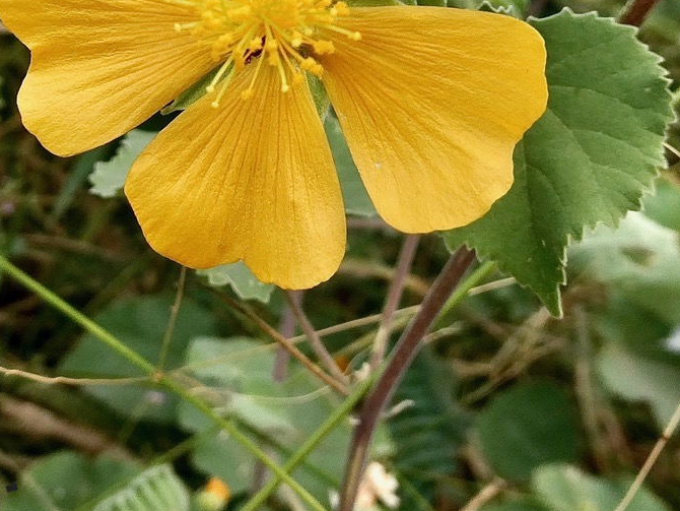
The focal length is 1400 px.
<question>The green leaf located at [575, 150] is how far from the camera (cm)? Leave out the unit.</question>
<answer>10.5</answer>
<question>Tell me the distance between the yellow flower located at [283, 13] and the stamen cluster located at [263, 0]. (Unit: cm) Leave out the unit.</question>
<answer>0.2</answer>
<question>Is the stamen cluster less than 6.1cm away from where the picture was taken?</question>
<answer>No</answer>
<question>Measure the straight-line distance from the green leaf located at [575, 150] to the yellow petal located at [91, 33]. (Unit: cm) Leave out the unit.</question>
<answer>3.8</answer>
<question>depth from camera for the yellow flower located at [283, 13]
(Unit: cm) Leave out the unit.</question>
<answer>11.0</answer>
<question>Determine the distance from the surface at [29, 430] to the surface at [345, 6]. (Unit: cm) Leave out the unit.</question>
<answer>7.7</answer>
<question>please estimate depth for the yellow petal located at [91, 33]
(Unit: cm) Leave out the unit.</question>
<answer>10.8</answer>
